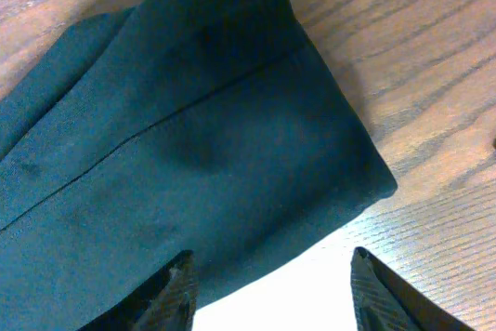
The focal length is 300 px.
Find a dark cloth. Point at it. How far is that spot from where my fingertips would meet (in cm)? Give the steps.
Where the fingertips would meet: pixel (270, 273), depth ≈ 9.5 cm
Dark cloth: pixel (176, 140), depth ≈ 13.6 cm
Ahead = object depth − fingertip depth = 13.6 − 9.5 = 4.1 cm
Right of the fingertips ≈ -4.3 cm
Down from the fingertips ≈ -4.4 cm
Total distance = √(ahead² + right² + down²) = √(4.1² + (-4.3)² + (-4.4)²) = 7.4 cm
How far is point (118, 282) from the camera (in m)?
0.161
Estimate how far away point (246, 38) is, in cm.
12.2
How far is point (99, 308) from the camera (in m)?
0.168
